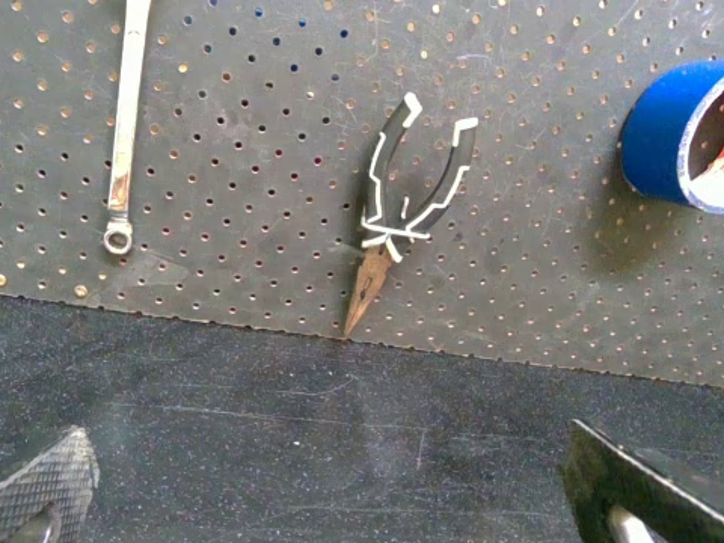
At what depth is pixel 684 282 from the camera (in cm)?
41.7

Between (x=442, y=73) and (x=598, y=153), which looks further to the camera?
(x=598, y=153)

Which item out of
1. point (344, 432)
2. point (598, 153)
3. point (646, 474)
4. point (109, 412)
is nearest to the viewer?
point (646, 474)

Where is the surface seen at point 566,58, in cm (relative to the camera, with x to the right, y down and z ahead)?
(12.9, -13.6, 32.5)

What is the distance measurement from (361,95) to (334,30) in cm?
4.1

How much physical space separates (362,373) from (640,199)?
24.0cm

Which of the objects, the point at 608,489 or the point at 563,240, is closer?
the point at 608,489

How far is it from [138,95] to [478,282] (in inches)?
10.59

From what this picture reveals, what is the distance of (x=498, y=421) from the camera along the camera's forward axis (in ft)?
1.143

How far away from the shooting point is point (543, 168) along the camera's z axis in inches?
13.86

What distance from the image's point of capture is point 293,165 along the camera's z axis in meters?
0.320

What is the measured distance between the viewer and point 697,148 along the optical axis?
365 mm

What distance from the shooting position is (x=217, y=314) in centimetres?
35.1

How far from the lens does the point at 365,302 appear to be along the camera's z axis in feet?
1.185

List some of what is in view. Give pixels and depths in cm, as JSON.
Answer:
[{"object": "pegboard", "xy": [251, 122], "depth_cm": 30.5}, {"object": "combination wrench", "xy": [125, 122], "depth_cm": 28.8}]

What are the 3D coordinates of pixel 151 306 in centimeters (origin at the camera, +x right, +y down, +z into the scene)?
(-15.2, 2.6, 34.0)

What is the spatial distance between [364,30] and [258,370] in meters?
0.225

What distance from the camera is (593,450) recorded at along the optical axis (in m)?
0.086
